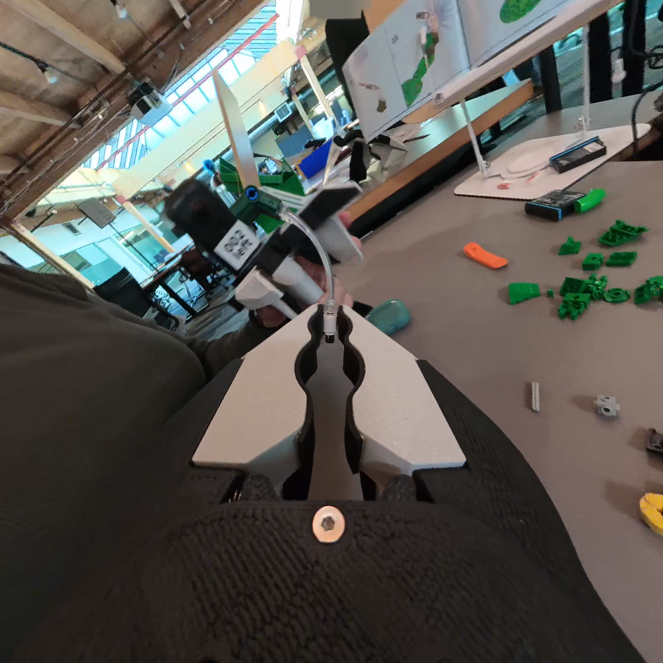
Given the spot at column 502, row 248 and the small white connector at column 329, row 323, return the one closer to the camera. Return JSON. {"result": "small white connector at column 329, row 323"}
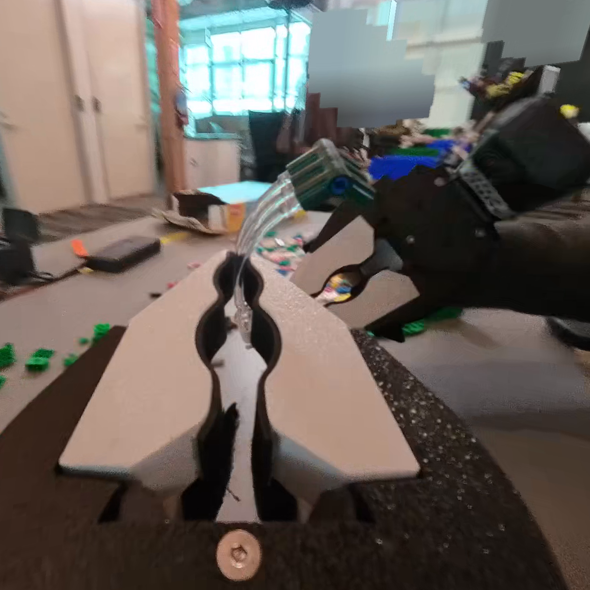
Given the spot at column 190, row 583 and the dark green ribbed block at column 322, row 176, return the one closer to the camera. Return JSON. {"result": "spot at column 190, row 583"}
